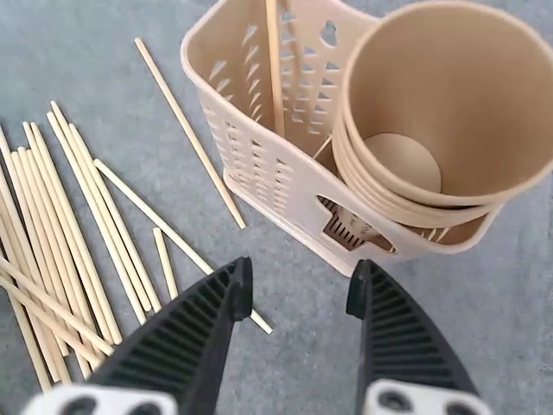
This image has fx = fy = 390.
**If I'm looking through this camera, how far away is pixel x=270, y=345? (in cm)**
About 29.2 cm from the camera.

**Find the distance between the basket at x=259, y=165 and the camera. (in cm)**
21.2 cm.

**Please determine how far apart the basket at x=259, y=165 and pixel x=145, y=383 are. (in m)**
I get 0.145 m.

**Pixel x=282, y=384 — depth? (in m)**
The camera is 0.285 m from pixel x=282, y=384.

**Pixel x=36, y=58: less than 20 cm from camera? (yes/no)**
No.

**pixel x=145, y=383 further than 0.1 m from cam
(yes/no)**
No.

